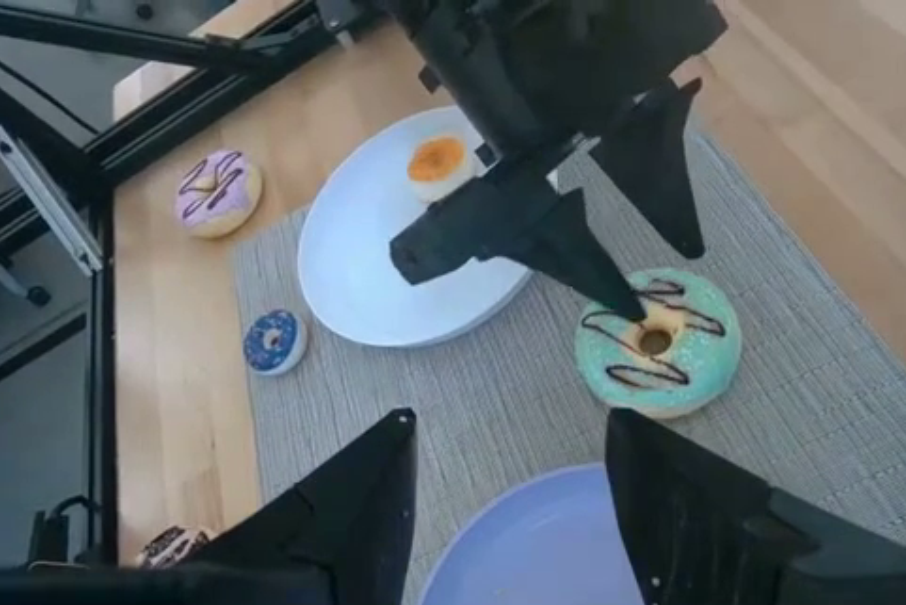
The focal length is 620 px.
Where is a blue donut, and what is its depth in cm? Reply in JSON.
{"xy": [275, 338], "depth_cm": 43.9}
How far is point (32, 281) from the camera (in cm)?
218.6
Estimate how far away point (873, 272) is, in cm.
31.9
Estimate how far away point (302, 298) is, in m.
0.469
